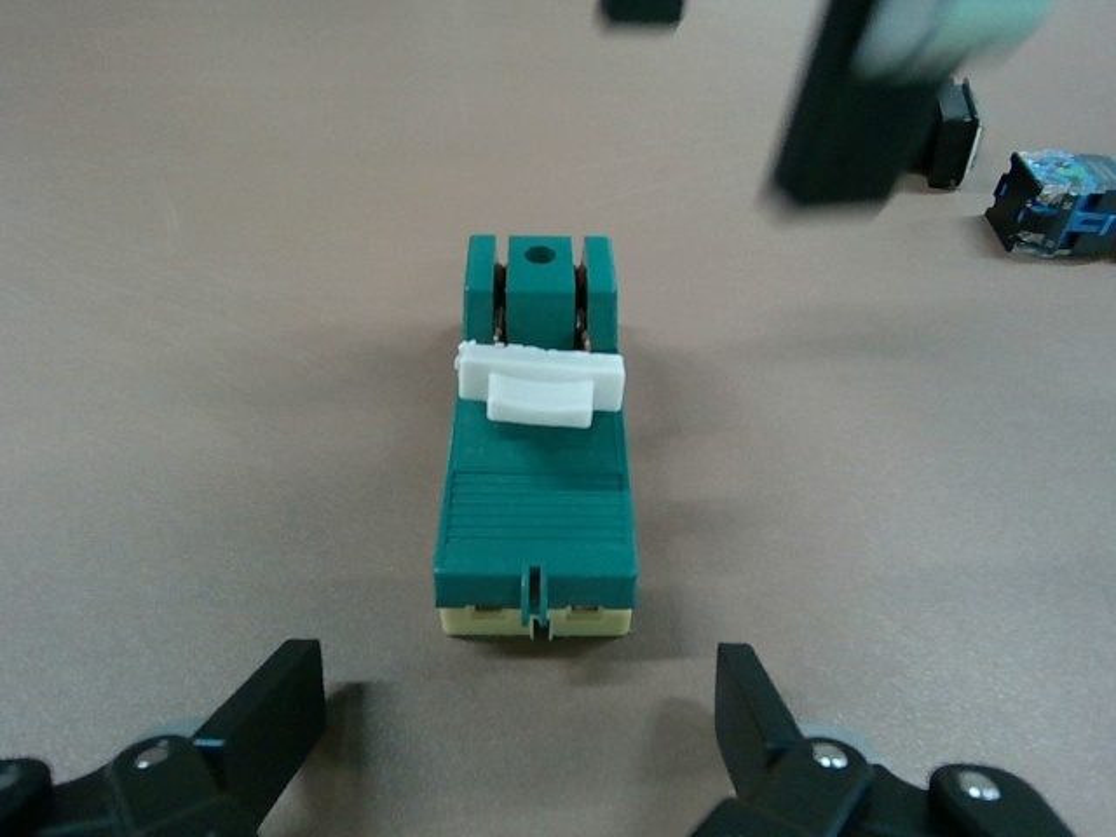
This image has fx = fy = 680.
- Planning a pinch grasp on the switch: how wide is it in centimeters? Number only.
= 4.2
- What is the length of the switch at its widest or tallest, whichever is longer in centimeters? Number only.
= 10.9
- What's the length of the vector from the switch seen at (534, 469) to the white lever seen at (537, 377) in centimeters? Number only.
= 2.2
